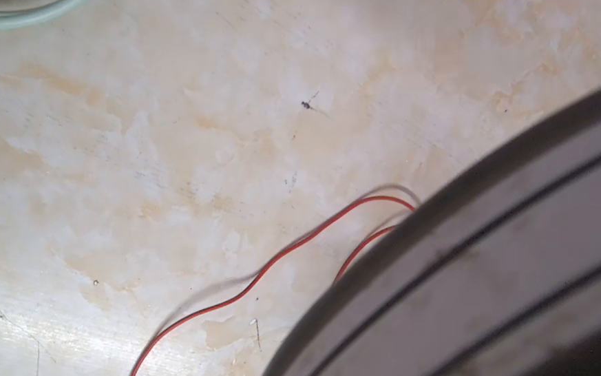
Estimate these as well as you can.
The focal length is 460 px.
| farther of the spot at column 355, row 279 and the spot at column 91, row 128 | The spot at column 91, row 128. |
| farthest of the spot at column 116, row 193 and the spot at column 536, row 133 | The spot at column 116, row 193. |
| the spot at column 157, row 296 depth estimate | 14 inches. |
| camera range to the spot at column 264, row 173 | 15 inches. |
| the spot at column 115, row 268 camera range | 13 inches. |
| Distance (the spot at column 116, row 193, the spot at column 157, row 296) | 3 inches. |
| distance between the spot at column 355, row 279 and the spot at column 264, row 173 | 12 inches. |
